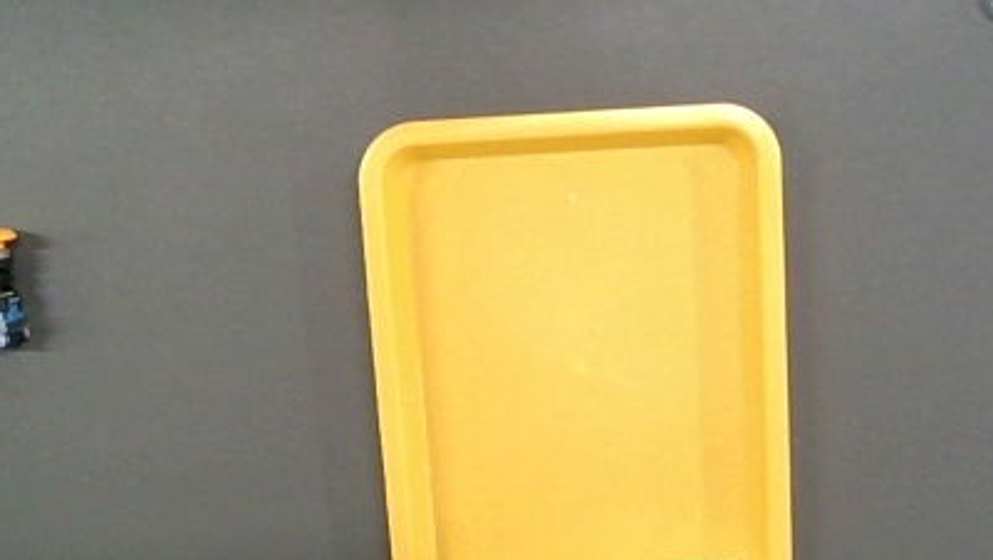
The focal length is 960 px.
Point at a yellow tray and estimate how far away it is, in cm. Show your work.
Location: (580, 303)
Edge pixels: (377, 377), (785, 355)
Size in the image = √((785 − 377)² + (377 − 355)²) = 409 px
True size ≈ 26.5 cm
Distance from the camera = focal length × true size ÷ size in the image = 960 × 26.5 ÷ 409 = 62.2 cm
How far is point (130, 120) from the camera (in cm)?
64.0
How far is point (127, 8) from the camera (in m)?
0.630
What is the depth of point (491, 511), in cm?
66.4
